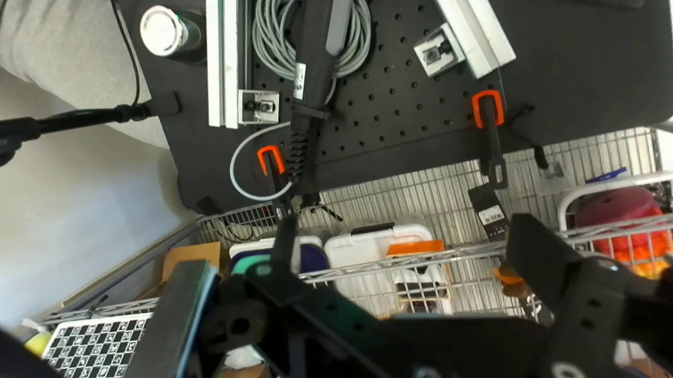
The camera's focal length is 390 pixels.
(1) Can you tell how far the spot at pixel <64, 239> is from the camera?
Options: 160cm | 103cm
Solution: 103cm
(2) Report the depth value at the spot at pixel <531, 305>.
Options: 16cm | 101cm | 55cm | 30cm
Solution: 101cm
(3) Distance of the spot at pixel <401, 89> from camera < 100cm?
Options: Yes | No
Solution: Yes
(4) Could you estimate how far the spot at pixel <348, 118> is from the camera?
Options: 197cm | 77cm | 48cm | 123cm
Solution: 48cm
